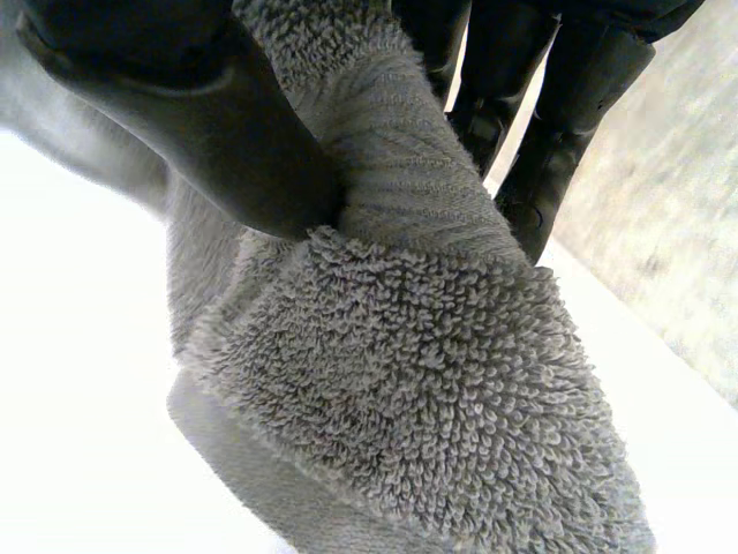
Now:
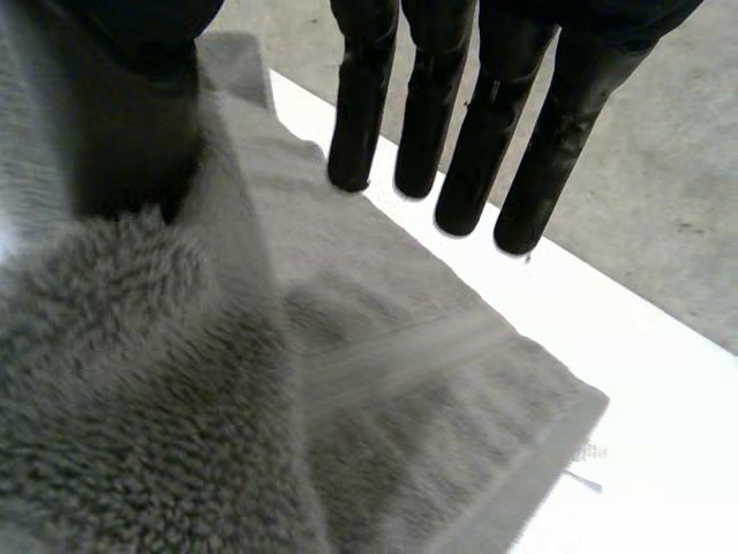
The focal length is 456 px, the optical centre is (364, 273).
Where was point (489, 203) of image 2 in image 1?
[599, 287]
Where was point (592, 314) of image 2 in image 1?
[671, 435]
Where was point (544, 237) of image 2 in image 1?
[651, 334]
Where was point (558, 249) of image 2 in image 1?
[662, 352]
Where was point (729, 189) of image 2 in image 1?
out of view
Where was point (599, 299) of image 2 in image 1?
[689, 419]
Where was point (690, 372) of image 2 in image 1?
out of view
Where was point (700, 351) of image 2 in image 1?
out of view
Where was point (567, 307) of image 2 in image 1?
[643, 422]
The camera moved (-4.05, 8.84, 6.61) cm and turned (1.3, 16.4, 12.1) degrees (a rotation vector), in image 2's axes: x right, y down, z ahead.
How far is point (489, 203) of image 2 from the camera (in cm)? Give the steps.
Same point in image 1: (599, 287)
Lens distortion: small
With the camera's turn undone = (599, 287) rotated by (-1.3, -16.4, -12.1) degrees = (451, 264)
Shift in y = 264 - 203 = 61 px
Pixels from centre = 264 - 273 = -9 px
Depth = (focal length · move down - pixels from centre · move ahead) / shift = (456 · 8.84 - (-9) · 6.61) / 61 = (4031.04 - (-59.49)) / 61 = 4090.53 / 61 = 67.1 cm
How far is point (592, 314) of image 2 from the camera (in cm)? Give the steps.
Same point in image 1: (671, 435)
Lens distortion: small
With the camera's turn undone = (671, 435) rotated by (-1.3, -16.4, -12.1) degrees = (533, 377)
Shift in y = 377 - 314 = 63 px
Pixels from centre = 377 - 273 = 104 px
Depth = (focal length · move down - pixels from centre · move ahead) / shift = (456 · 8.84 - 104 · 6.61) / 63 = (4031.04 - 687.44) / 63 = 3343.6 / 63 = 53.1 cm
